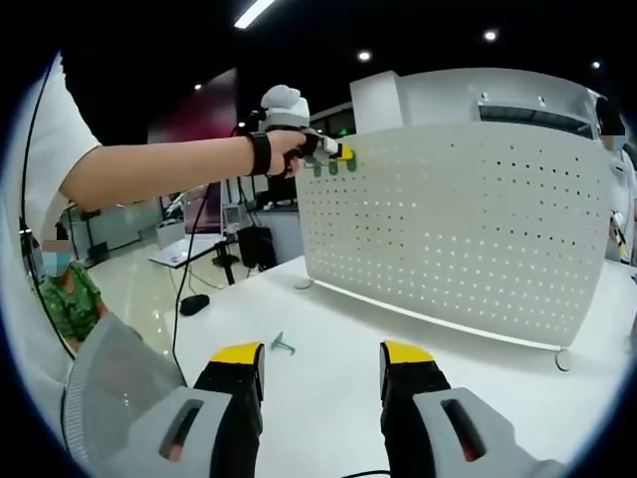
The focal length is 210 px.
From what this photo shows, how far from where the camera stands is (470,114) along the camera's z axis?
1.687 meters

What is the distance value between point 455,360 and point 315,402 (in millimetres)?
234

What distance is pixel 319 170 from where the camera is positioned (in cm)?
47.5

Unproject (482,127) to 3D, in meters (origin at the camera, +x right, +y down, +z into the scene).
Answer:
(0.244, -0.181, 0.211)

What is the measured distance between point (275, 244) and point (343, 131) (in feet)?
8.212

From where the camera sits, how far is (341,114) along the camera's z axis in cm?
341.8

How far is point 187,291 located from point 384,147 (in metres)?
2.739

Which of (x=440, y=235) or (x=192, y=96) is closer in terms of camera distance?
(x=440, y=235)

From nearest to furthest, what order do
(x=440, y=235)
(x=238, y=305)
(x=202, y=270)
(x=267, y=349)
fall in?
(x=440, y=235)
(x=267, y=349)
(x=238, y=305)
(x=202, y=270)

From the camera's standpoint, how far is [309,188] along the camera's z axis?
20.37 inches

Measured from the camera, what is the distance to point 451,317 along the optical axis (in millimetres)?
338

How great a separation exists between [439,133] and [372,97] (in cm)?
275.3

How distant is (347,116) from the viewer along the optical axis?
3363 mm

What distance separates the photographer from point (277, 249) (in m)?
2.717

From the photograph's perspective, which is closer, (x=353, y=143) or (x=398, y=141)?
(x=398, y=141)

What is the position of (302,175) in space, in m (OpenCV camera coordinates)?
(-0.051, -0.183, 0.523)

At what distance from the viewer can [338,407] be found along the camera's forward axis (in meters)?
0.226

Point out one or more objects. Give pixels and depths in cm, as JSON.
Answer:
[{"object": "spare hook", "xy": [283, 345], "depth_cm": 36.3}, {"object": "white table", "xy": [328, 329], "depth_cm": 40.4}]
